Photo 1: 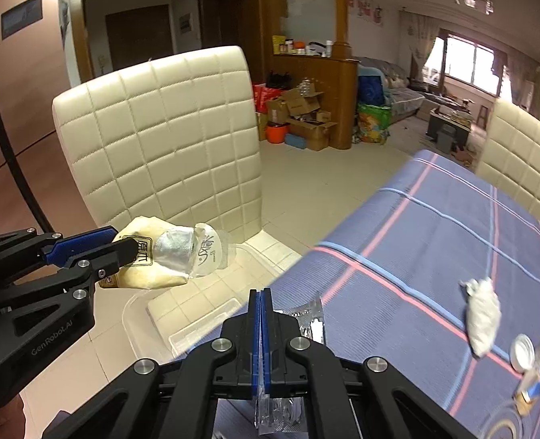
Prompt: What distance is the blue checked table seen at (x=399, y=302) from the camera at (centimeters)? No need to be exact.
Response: 20

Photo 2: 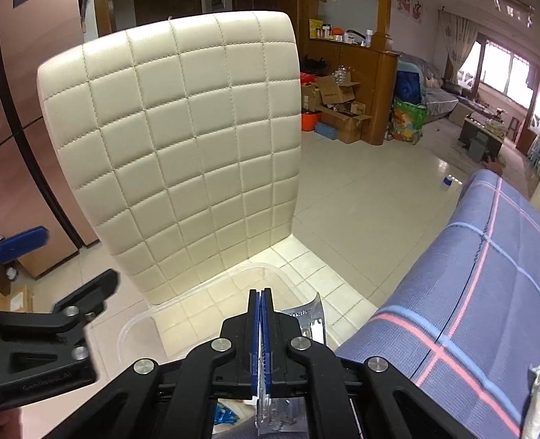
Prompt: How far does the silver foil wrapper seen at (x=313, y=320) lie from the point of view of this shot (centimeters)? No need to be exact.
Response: 13

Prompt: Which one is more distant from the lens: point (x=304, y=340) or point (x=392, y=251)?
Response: point (x=392, y=251)

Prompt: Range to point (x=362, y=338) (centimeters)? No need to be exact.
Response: 16

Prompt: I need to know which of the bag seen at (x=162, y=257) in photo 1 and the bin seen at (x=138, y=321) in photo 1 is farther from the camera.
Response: bin

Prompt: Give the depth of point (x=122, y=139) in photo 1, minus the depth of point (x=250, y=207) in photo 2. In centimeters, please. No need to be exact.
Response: -12

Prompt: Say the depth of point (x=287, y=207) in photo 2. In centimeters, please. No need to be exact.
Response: 53

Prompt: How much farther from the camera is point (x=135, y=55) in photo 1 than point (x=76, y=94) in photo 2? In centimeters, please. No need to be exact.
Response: 250

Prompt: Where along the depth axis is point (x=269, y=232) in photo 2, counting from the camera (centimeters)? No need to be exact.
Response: 56

